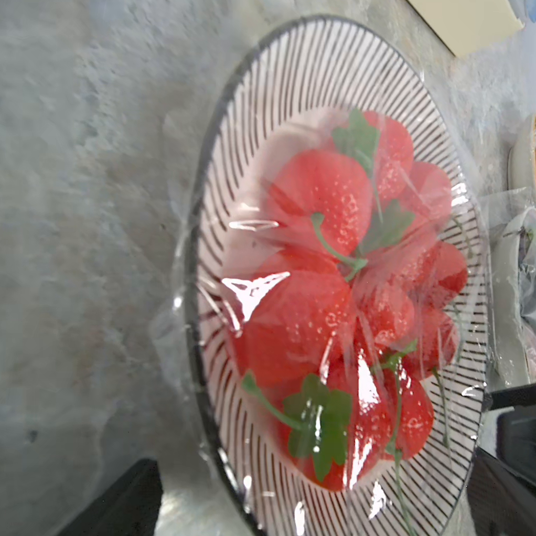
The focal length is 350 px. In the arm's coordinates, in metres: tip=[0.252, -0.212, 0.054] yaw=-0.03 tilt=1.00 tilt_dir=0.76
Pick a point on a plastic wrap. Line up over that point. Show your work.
Plastic wrap: at (382, 324)
Where the gripper would land: (230, 441)
Error right in the image ≈ 0.024 m
Error up in the image ≈ 0.038 m
Image right, in the arm's axes = (cos(yaw), sin(yaw)) = (cos(-0.03), sin(-0.03)) = (1.000, -0.030)
Image up, in the arm's axes = (-sin(yaw), cos(yaw)) = (0.030, 1.000)
Move = error right · image right + error up · image up = 0.024 · (1.000, -0.030) + 0.038 · (0.030, 1.000) = (0.025, 0.037) m
Target = tip + move = (0.252, -0.212) + (0.025, 0.037) = (0.277, -0.175) m
Distance to move = √(0.025² + 0.037²) = 0.045 m
Already lined up (within 0.02 m)? 0.045 ≥ 0.02, so no
